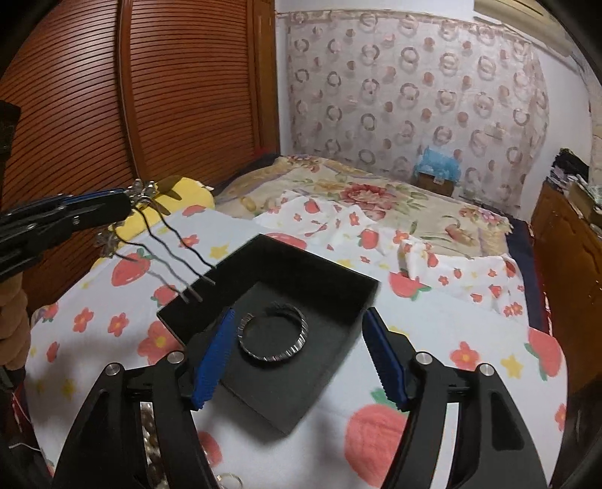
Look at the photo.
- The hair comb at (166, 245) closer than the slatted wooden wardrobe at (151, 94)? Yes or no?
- Yes
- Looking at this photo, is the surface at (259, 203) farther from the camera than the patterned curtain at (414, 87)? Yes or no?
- No
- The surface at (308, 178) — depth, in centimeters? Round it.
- 116 centimeters
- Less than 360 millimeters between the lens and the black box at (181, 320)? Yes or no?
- Yes
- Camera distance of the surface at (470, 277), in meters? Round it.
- 0.57 meters
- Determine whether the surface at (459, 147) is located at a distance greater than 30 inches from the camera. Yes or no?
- Yes
